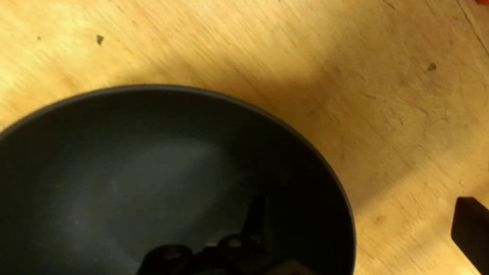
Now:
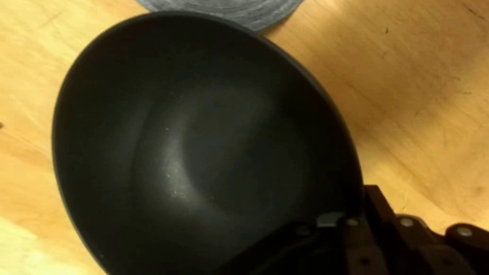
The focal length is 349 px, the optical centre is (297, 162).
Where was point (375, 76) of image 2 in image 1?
[261, 55]
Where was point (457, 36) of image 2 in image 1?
[363, 24]
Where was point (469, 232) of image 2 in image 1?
on the gripper
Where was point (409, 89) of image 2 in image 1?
[303, 80]
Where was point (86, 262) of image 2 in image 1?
out of view
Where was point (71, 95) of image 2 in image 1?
out of view
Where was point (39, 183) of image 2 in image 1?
out of view
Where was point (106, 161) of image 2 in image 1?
out of view
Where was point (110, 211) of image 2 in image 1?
out of view
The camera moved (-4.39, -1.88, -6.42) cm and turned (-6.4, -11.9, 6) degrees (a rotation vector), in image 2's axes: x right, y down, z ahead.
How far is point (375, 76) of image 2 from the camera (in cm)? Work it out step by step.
Same point in image 1: (261, 55)
Lens distortion: small
Without the rotation = (261, 55) rotated by (6.4, 11.9, -6) degrees = (320, 12)
Disparity in y = 12 - 76 = -64 px
Pixels from centre = 12 - 162 = -150 px
Depth = (focal length * move down - pixels from centre * move ahead) / disparity = (349 * (-1.88) - (-150) * (-6.42)) / (-64) = (-656.12 - 963) / (-64) = -1619.12 / (-64) = 25.3 cm
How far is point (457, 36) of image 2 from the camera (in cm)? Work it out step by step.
Same point in image 1: (363, 24)
Lens distortion: small
Without the rotation = (363, 24) rotated by (6.4, 11.9, -6) degrees = (429, -45)
Disparity in y = -45 - 36 = -81 px
Pixels from centre = -45 - 162 = -207 px
Depth = (focal length * move down - pixels from centre * move ahead) / disparity = (349 * (-1.88) - (-207) * (-6.42)) / (-81) = (-656.12 - 1328.94) / (-81) = -1985.06 / (-81) = 24.5 cm
